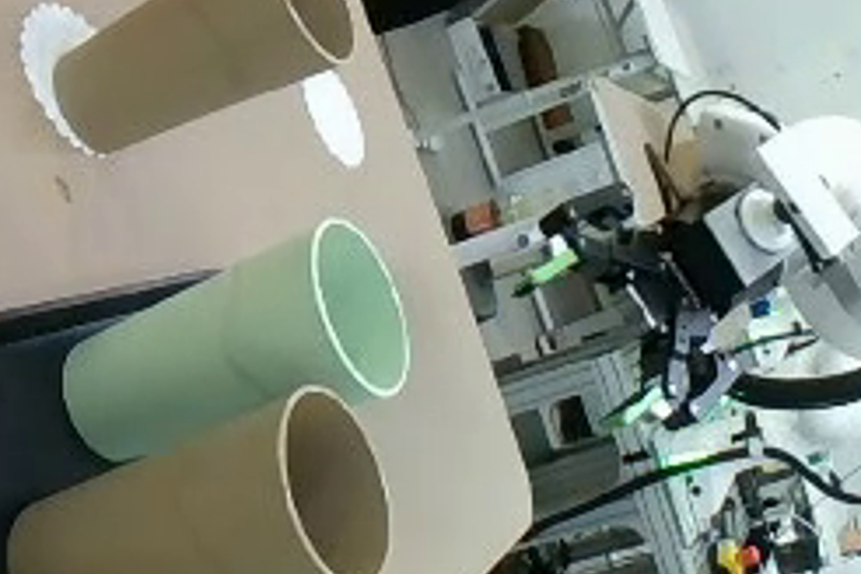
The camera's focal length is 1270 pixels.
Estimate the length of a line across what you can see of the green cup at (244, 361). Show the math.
Real size: about 17.3 cm
Edge pixels: (85, 438), (394, 290)
Apparent size = sqrt((394 - 85)^2 + (438 - 290)^2) = 343 px
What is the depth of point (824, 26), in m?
5.174
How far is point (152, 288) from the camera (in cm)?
70.7
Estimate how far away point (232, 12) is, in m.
0.625
